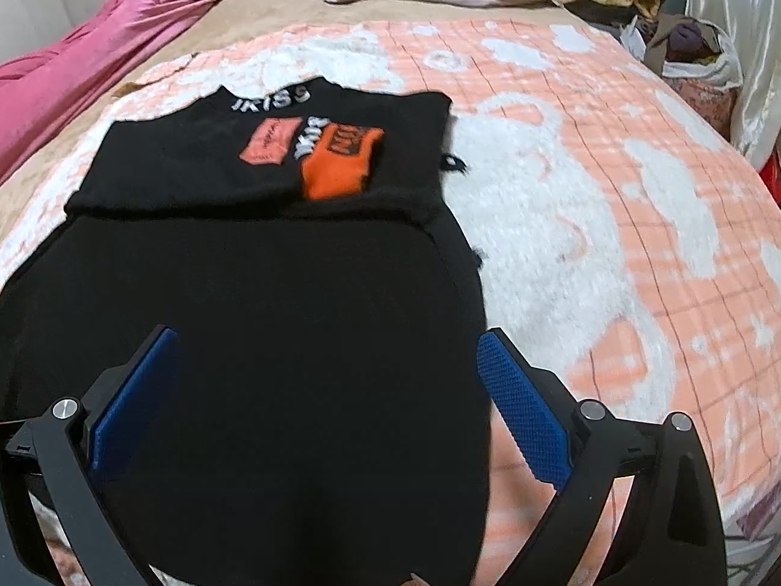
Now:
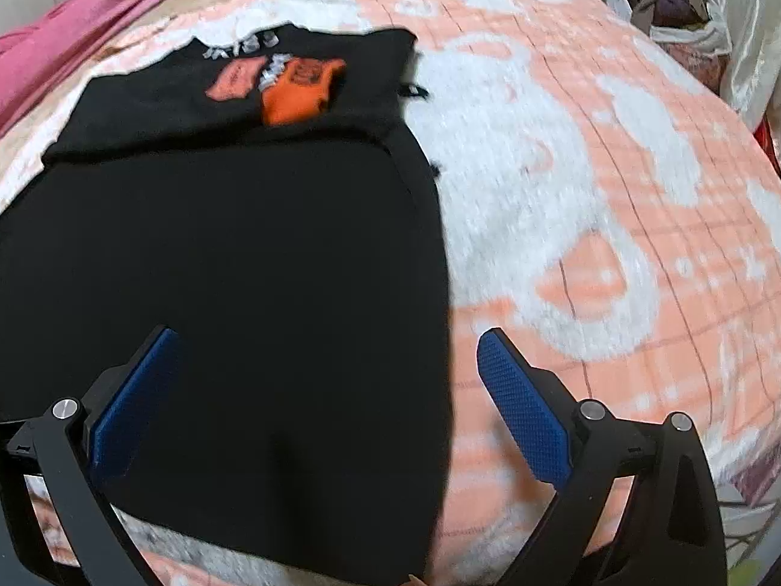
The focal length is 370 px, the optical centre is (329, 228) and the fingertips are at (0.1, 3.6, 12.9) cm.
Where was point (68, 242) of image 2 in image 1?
[100, 309]
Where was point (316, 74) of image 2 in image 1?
[355, 144]
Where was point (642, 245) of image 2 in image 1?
[663, 326]
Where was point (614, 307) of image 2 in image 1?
[635, 391]
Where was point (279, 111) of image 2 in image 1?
[319, 186]
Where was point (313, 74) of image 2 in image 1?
[351, 144]
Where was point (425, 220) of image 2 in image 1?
[470, 316]
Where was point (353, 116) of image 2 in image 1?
[397, 197]
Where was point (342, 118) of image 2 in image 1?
[386, 199]
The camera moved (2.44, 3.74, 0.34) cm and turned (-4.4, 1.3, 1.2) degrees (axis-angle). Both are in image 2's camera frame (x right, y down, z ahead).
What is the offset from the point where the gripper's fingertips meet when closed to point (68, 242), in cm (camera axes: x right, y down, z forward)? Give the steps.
In image 1: (100, 309)
Lens distortion: too large to triangulate
Depth by eye ~ 23.4 cm
Right of the camera ~ -20.2 cm
Down from the camera ~ 1.1 cm
From the fingertips = (right, down, depth) - fingertips = (-20.2, 1.1, 23.4) - (0.1, 3.6, 12.9) = (-20.3, -2.5, 10.5) cm
Would closing now pinch that exact spot? no
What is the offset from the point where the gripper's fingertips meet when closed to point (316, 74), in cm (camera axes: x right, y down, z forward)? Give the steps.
In image 1: (355, 144)
Lens distortion: too large to triangulate
Depth by eye ~ 29.7 cm
Right of the camera ~ -1.1 cm
Down from the camera ~ -13.2 cm
From the fingertips = (right, down, depth) - fingertips = (-1.1, -13.2, 29.7) - (0.1, 3.6, 12.9) = (-1.2, -16.8, 16.8) cm
Would closing now pinch that exact spot? no
